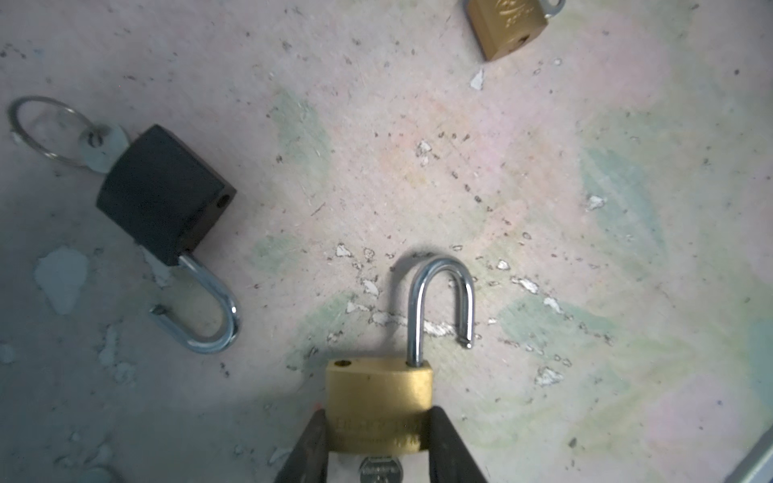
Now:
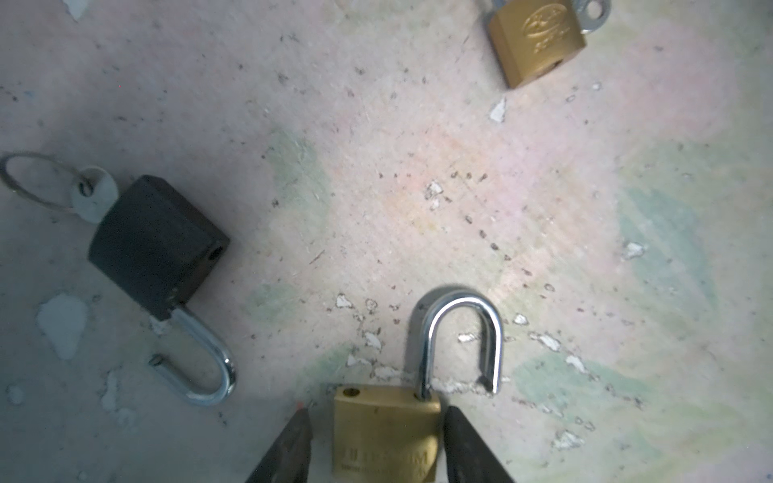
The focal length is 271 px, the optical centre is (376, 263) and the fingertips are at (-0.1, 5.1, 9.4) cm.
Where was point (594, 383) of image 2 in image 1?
[569, 322]
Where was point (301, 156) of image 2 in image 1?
[303, 116]
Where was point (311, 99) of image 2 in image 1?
[312, 65]
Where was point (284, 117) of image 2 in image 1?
[288, 81]
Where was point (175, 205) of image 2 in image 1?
[186, 152]
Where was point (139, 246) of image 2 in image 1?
[149, 190]
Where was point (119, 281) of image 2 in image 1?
[128, 226]
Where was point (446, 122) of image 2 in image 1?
[433, 89]
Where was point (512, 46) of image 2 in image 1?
[487, 22]
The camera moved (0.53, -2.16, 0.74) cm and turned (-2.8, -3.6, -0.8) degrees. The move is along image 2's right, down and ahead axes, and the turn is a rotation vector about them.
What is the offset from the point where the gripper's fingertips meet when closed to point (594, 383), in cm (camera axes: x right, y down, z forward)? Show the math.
In image 1: (569, 322)
Lens distortion: small
Corrected for the turn = (569, 322) rotated by (2.8, 3.6, 0.8) degrees = (593, 314)
Parallax in y = 314 - 383 = -69 px
Pixels from centre = 314 - 263 = 51 px
Depth = (focal length × move down - pixels from centre × move ahead) / parallax = (271 × (-2.16) - 51 × 0.74) / (-69) = (-585.36 - 37.74) / (-69) = -623.1 / (-69) = 9.0 cm
Right of the camera ≈ 7.3 cm
Down from the camera ≈ 3.7 cm
From the fingertips = (right, down, depth) - fingertips = (7.3, 3.7, 9.0) - (-0.1, 5.1, 9.4) = (7.4, -1.4, -0.4) cm
Would closing now pinch that exact spot? no
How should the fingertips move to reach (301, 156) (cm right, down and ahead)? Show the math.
In image 1: (303, 116)
Lens distortion: small
Corrected for the turn = (303, 116) rotated by (2.8, 3.6, 0.8) degrees = (321, 100)
Parallax in y = 100 - 156 = -56 px
Pixels from centre = 100 - 263 = -163 px
Depth = (focal length × move down - pixels from centre × move ahead) / parallax = (271 × (-2.16) - (-163) × 0.74) / (-56) = (-585.36 - (-120.62)) / (-56) = -464.74 / (-56) = 8.3 cm
Right of the camera ≈ -2.3 cm
Down from the camera ≈ -3.1 cm
From the fingertips = (right, down, depth) - fingertips = (-2.3, -3.1, 8.3) - (-0.1, 5.1, 9.4) = (-2.2, -8.2, -1.1) cm
Would closing now pinch that exact spot? no
